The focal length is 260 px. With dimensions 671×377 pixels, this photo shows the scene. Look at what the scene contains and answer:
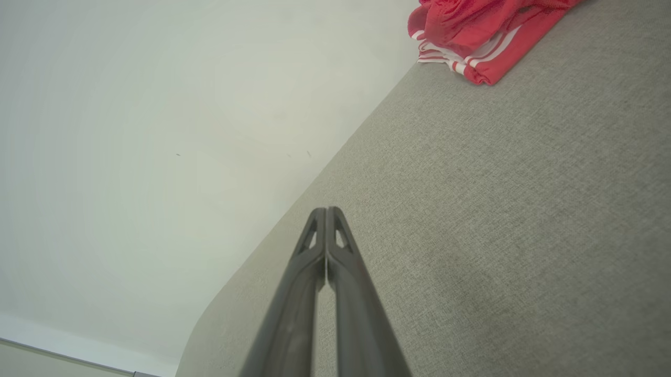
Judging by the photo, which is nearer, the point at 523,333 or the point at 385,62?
the point at 523,333

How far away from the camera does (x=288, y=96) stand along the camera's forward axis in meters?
0.572

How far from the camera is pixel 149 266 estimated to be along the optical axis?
764mm

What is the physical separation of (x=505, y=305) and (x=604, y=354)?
0.046m

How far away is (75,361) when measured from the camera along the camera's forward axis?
0.942m

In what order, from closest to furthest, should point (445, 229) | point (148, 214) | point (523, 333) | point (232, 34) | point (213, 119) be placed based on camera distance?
point (523, 333) → point (445, 229) → point (232, 34) → point (213, 119) → point (148, 214)

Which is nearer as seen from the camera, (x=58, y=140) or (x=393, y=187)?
(x=393, y=187)

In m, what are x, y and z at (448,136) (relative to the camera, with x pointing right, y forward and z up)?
(0.114, 0.261, 0.073)

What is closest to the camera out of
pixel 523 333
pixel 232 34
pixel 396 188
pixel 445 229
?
pixel 523 333

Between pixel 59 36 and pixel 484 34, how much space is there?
74.7 cm

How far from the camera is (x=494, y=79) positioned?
23.6 cm

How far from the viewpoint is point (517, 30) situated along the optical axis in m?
0.229

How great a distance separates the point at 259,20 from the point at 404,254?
540mm

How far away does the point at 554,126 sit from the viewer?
17.7 cm

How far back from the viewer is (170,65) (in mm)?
523

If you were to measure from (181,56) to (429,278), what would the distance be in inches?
24.55

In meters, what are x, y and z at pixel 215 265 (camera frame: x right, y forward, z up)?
(-0.368, 0.779, -0.175)

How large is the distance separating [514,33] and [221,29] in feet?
1.692

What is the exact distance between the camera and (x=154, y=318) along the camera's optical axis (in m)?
0.870

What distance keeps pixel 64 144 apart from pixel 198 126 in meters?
0.322

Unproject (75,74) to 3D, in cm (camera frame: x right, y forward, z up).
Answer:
(-54.6, 50.7, 27.9)

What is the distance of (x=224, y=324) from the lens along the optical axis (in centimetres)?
49.3

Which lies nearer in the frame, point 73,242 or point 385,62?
point 385,62
